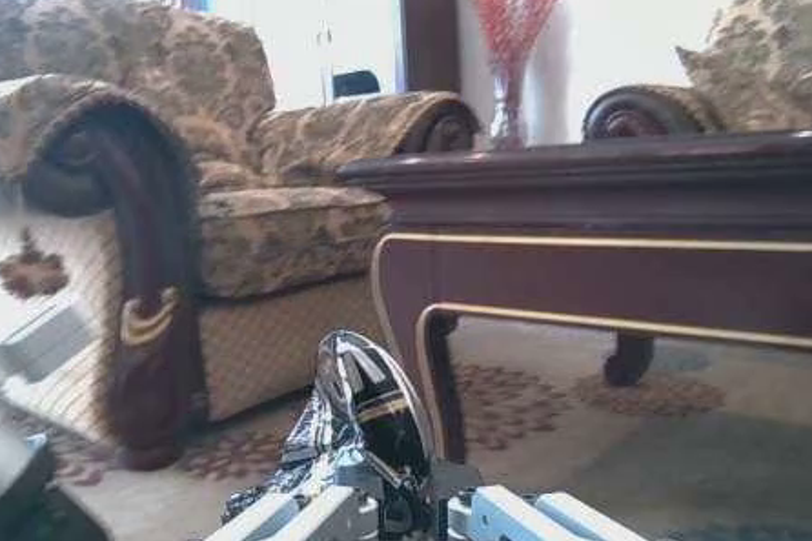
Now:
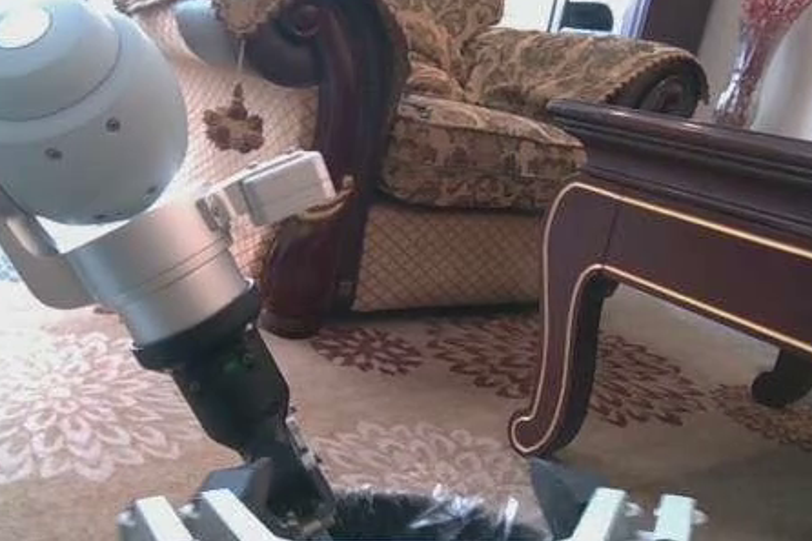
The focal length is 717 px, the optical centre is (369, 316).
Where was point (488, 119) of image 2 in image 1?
[291, 197]
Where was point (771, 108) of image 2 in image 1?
[537, 125]
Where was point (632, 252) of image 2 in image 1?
[459, 284]
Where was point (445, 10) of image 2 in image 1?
[220, 107]
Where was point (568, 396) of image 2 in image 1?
[446, 437]
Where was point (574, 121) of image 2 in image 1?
[370, 178]
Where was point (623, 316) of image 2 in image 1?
[470, 345]
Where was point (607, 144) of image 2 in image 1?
[406, 192]
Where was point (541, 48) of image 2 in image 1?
[321, 121]
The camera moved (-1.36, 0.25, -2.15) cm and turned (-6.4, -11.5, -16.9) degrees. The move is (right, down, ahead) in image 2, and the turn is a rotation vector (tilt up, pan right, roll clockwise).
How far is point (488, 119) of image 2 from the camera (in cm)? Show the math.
Same point in image 1: (291, 197)
Lens distortion: small
With the camera's turn undone = (291, 197) rotated by (6.4, 11.5, 16.9) degrees = (485, 116)
Disparity in x = 485 - 488 = -3 px, too small to triangulate
Depth by eye ≈ 141.2 cm
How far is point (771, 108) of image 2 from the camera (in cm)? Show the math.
Same point in image 1: (537, 125)
Lens distortion: small
With the camera's turn undone = (537, 125) rotated by (6.4, 11.5, 16.9) degrees = (774, 105)
Disparity in x = 774 - 771 = 3 px, too small to triangulate
Depth by eye ≈ 280.5 cm
